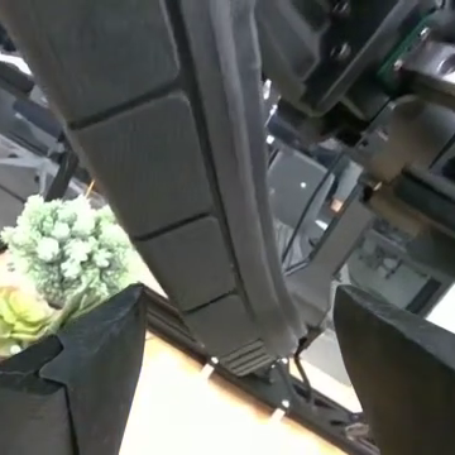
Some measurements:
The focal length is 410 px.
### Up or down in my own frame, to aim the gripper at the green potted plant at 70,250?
Move down.

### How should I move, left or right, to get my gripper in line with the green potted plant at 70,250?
Going by the photo, left.

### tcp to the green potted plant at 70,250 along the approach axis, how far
27.0 cm in the pointing direction.

